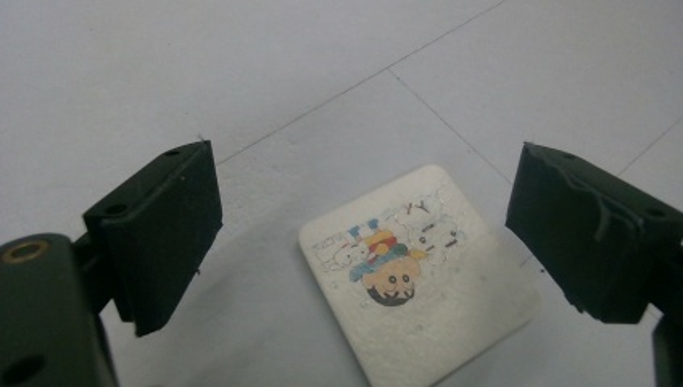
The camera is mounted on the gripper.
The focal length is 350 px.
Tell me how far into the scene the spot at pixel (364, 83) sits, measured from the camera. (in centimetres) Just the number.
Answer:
15.0
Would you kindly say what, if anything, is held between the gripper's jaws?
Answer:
The gripper isn't holding anything, as its jaws are open.
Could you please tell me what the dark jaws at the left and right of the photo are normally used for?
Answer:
They are normally used for gripping and picking up objects.
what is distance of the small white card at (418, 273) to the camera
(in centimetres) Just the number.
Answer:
11.0
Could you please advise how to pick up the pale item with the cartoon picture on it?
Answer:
Please grip it gently by two opposite edges, so that the printed picture isn't scratched.
